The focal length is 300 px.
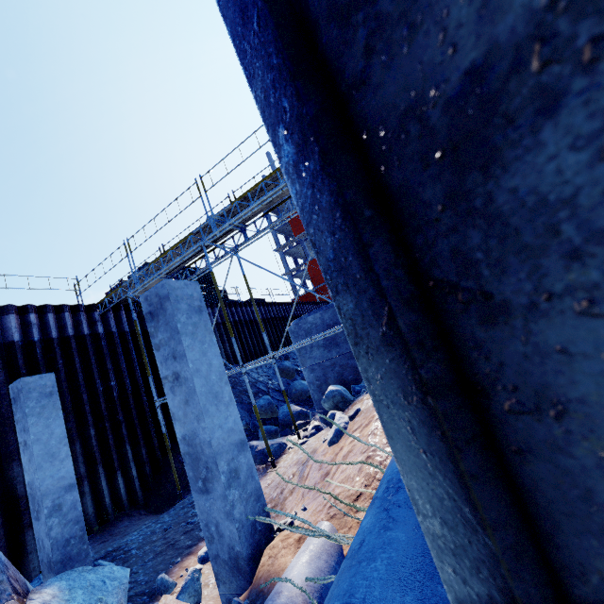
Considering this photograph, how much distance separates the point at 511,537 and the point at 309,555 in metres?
3.40

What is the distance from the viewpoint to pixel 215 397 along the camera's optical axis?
412cm

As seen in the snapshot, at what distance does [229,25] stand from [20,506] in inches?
483

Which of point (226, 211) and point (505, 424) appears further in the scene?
point (226, 211)

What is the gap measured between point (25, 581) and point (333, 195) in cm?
696

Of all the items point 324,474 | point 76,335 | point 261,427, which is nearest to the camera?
point 261,427

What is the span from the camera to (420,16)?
0.86 ft

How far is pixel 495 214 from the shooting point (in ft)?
0.82

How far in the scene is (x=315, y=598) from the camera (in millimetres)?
2496

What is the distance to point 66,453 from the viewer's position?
654 cm

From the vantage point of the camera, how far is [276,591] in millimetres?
2604

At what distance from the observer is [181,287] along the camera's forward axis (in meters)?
4.40

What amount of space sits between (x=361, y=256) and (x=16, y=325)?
515 inches

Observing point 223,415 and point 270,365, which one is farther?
point 270,365

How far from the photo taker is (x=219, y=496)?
374 cm

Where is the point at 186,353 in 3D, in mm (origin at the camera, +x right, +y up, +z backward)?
(-1537, -684, -4016)

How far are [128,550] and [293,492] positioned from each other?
4612mm

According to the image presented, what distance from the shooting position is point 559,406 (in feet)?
0.80

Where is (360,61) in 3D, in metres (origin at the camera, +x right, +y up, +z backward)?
(0.07, 0.27, -0.34)

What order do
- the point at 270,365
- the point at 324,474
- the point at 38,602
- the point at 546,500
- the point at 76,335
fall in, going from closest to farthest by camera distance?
1. the point at 546,500
2. the point at 38,602
3. the point at 76,335
4. the point at 324,474
5. the point at 270,365

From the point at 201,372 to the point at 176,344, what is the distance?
506 millimetres

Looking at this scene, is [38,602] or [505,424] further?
[38,602]

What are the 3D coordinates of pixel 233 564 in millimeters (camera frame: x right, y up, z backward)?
(-824, -3163, -3635)
